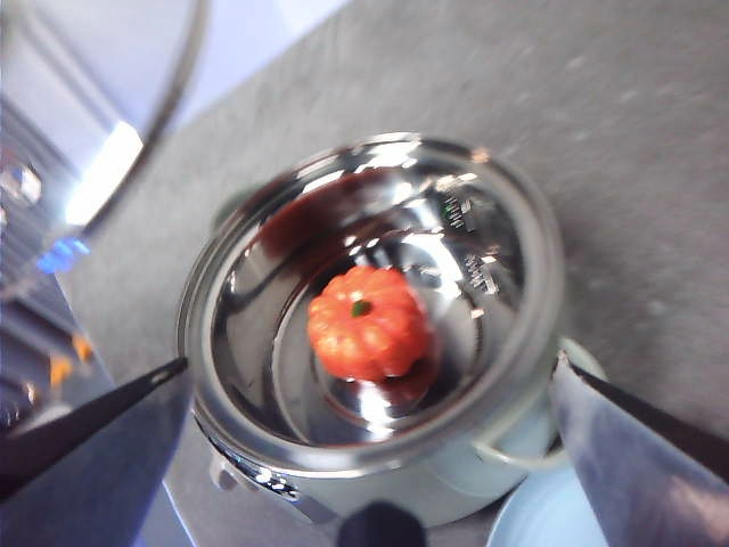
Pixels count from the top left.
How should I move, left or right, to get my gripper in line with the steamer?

right

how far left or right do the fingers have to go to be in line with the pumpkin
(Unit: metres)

left: 0.003 meters

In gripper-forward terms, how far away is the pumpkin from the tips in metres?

0.172 meters

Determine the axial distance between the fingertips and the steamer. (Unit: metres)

0.146 meters

